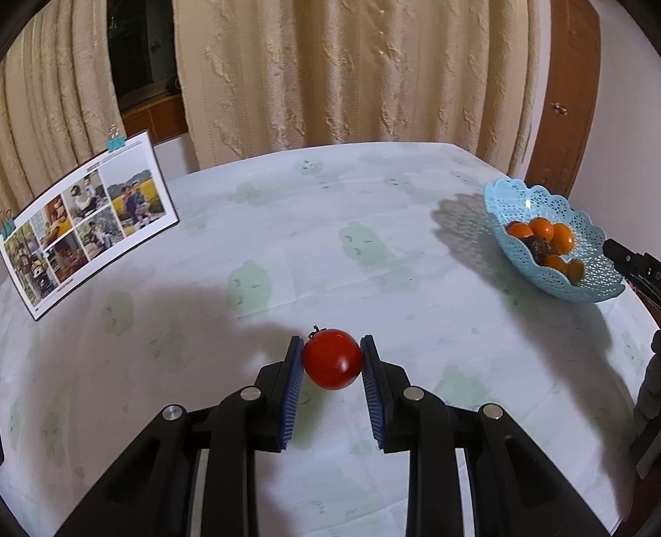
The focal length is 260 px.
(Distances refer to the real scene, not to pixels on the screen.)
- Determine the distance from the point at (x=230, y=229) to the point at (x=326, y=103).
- 43.2 cm
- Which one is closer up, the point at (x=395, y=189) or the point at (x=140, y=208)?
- the point at (x=140, y=208)
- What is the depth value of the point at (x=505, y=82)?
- 58.8 cm
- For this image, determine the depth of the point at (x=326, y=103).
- 53.8 cm
